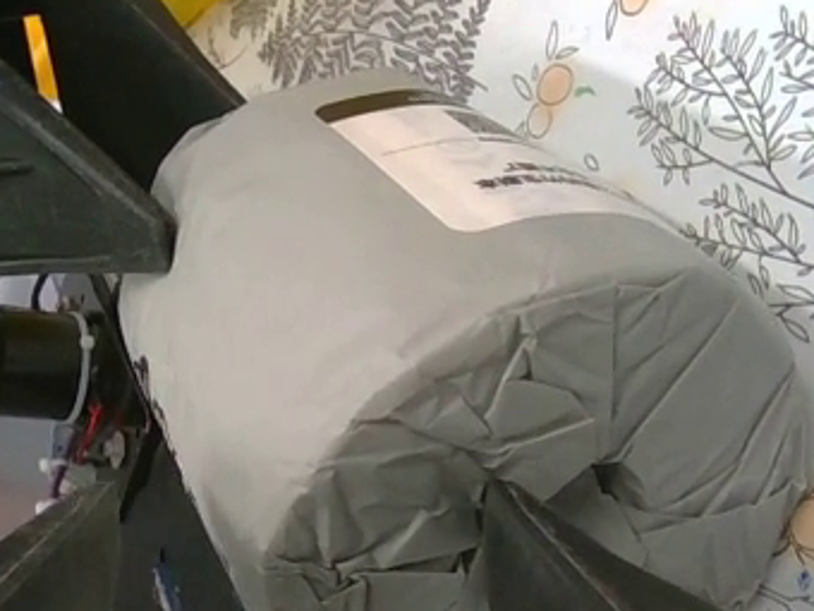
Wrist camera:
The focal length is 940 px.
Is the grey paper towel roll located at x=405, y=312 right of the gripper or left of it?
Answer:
Right.
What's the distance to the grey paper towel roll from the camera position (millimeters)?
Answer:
132 millimetres from the camera.
